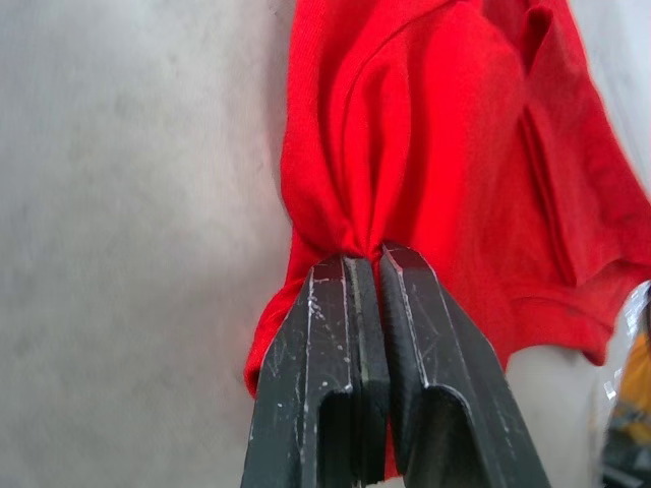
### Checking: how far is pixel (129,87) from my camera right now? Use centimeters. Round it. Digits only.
8

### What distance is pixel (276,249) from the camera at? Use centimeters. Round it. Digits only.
10

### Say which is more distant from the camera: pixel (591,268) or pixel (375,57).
pixel (591,268)

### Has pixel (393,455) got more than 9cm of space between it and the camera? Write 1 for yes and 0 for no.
0

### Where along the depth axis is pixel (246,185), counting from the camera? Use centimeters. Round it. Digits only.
10

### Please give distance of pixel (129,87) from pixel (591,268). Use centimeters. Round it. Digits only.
19

